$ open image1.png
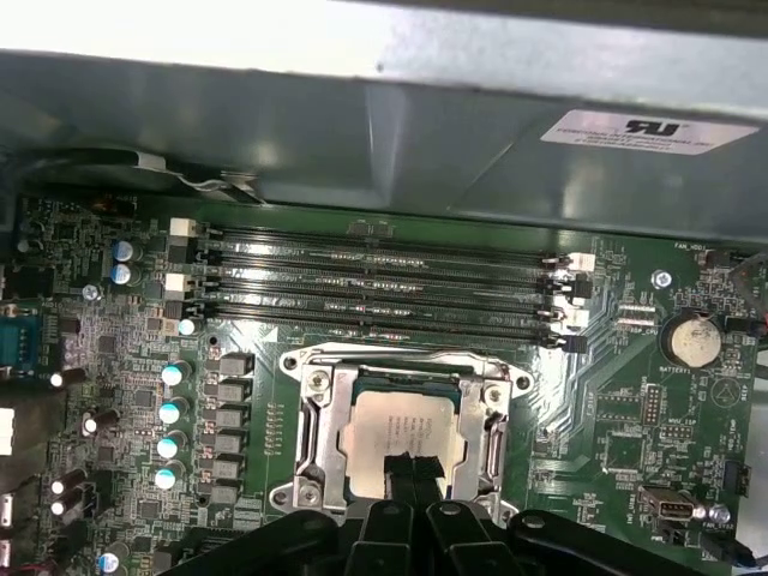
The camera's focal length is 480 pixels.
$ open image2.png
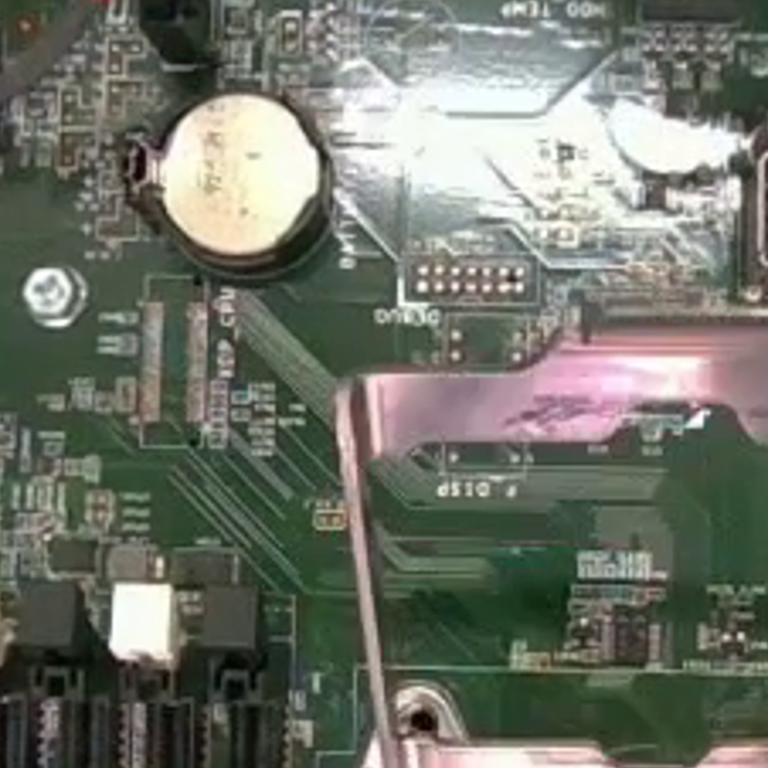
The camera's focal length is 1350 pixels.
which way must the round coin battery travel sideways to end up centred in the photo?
right
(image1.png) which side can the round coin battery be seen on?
right
